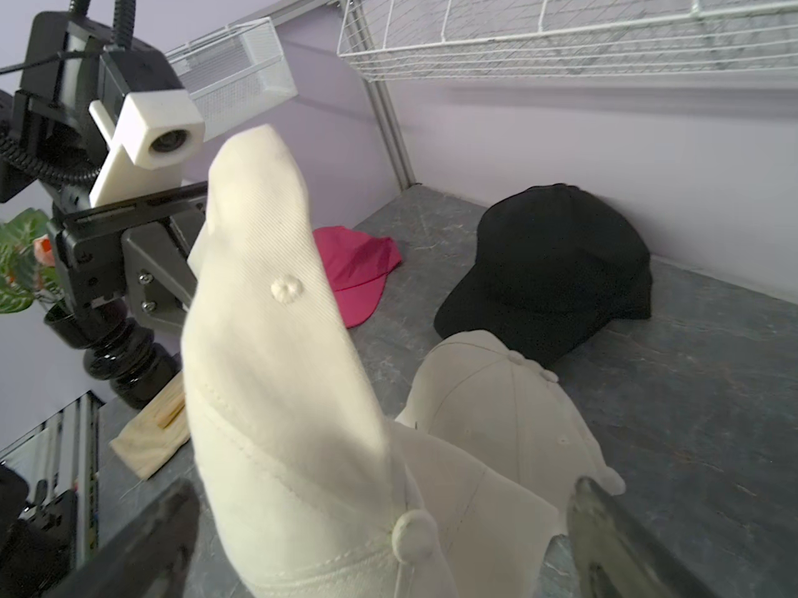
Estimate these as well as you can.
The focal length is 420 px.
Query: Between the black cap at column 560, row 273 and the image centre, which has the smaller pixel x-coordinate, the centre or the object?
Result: the centre
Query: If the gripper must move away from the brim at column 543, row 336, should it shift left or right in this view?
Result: left
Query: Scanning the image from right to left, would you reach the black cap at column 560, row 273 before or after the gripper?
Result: before
